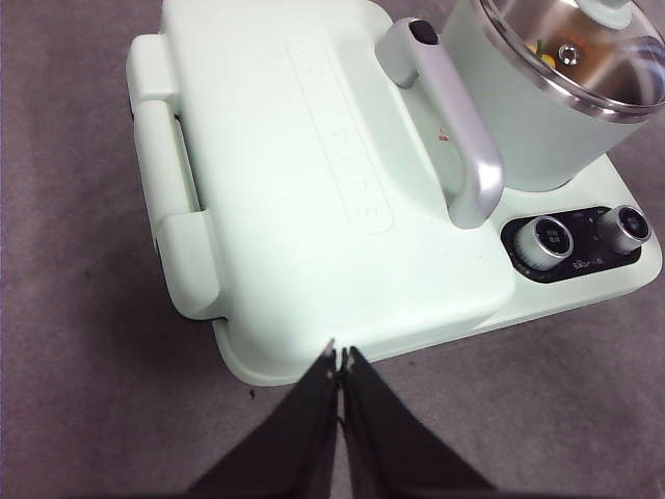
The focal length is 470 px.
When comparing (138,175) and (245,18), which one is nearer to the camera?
(245,18)

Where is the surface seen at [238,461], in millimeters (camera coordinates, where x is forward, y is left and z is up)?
(74, 16, -33)

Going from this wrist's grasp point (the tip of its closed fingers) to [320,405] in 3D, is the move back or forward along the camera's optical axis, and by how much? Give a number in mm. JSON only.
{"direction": "back", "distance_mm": 33}

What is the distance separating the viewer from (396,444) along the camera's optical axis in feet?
0.25

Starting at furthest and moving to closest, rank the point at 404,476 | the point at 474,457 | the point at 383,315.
1. the point at 474,457
2. the point at 383,315
3. the point at 404,476

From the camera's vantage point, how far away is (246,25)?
11.83 inches

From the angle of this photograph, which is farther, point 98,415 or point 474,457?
point 474,457

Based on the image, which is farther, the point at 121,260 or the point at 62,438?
the point at 121,260

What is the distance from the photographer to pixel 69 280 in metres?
0.28

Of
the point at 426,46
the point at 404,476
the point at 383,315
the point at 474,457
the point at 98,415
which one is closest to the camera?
the point at 404,476

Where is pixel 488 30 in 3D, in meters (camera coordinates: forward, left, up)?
(0.292, -0.091, 0.135)

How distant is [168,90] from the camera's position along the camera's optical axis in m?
0.27

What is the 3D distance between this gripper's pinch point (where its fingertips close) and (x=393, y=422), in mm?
41

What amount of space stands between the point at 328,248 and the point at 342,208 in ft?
0.09

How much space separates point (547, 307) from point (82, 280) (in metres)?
0.29

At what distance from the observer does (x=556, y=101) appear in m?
0.29

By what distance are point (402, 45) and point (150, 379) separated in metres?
0.25

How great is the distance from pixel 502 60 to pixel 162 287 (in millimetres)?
254

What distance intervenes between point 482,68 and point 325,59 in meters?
0.10

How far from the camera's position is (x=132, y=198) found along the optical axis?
31.9 cm

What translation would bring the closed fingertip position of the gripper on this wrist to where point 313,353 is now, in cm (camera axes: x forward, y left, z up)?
(9.7, 1.4, -1.9)

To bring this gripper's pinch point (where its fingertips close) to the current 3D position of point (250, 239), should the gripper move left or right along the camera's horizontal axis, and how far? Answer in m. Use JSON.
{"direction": "left", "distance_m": 0.045}

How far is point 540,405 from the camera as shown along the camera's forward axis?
344 mm

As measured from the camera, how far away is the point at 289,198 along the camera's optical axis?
0.25m

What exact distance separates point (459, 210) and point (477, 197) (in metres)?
0.01

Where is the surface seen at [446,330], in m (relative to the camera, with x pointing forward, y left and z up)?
(0.262, -0.059, -0.044)

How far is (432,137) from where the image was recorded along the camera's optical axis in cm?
30.3
